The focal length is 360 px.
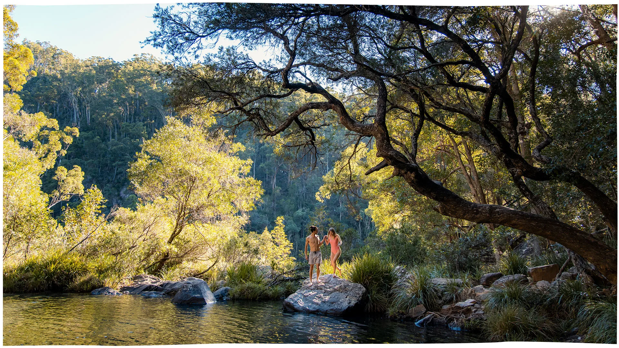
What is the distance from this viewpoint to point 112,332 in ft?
15.9

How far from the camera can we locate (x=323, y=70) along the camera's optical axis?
732cm

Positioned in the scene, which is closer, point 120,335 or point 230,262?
point 120,335

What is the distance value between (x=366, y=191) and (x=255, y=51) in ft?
30.3

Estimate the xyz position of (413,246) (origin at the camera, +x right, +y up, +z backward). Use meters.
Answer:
(3.71, -2.59, -13.02)

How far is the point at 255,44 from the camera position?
269 inches

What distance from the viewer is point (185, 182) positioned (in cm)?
1305

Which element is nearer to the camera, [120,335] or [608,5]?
[120,335]

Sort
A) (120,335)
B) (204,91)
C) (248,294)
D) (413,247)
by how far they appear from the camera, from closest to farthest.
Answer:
(120,335)
(204,91)
(248,294)
(413,247)

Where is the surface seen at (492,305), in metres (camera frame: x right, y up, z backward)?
(2.81, -2.02, -5.59)

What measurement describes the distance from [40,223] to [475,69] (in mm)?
12060

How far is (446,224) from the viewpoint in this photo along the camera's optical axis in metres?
12.5

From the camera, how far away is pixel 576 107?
5.66m

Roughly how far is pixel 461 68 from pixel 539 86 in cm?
147

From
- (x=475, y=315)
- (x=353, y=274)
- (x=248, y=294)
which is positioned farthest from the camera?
(x=248, y=294)

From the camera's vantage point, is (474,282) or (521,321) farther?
(474,282)

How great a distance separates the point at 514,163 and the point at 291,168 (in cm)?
556

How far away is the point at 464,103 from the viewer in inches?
308

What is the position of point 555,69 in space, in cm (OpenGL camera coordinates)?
(418, 178, -619)

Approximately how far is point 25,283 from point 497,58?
12567mm

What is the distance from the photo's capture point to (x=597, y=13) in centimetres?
620

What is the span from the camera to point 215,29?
622 centimetres

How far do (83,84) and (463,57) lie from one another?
4425 centimetres
